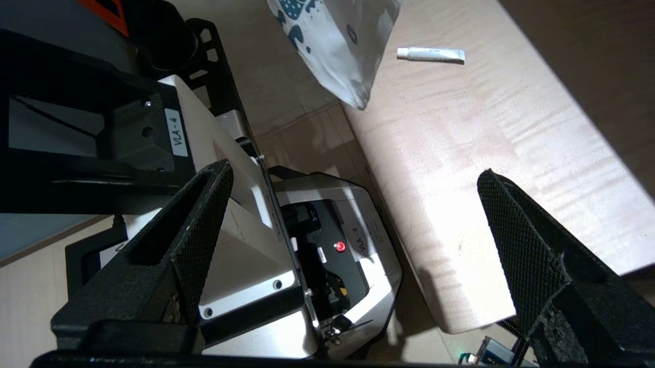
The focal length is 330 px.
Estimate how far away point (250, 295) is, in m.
0.425
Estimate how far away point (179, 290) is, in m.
0.080
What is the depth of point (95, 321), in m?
0.061
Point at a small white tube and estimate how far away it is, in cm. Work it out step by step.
Position in the image: (421, 54)
Edge pixels: (397, 52), (464, 56)
Span in pixels = sqrt((464 - 397)^2 + (56 - 52)^2) = 67 px
Real span: about 7.5 cm
Distance = focal length * real span / span in pixels = 330 * 7.5 / 67 = 36.9 cm
